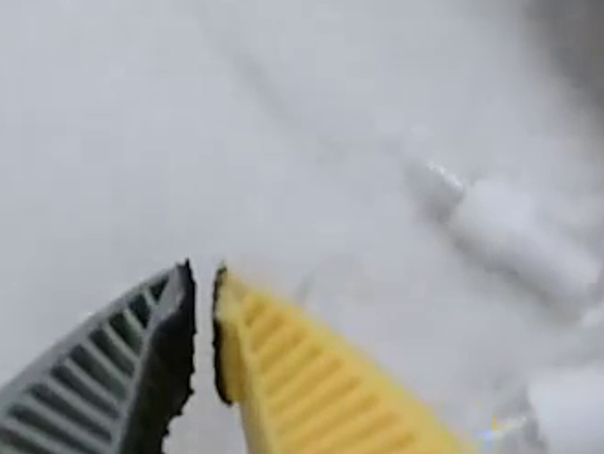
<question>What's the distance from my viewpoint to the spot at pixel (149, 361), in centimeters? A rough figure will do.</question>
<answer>11 centimeters</answer>
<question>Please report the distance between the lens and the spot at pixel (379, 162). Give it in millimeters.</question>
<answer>241 millimeters</answer>
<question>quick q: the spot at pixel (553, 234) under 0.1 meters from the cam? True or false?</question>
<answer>false</answer>
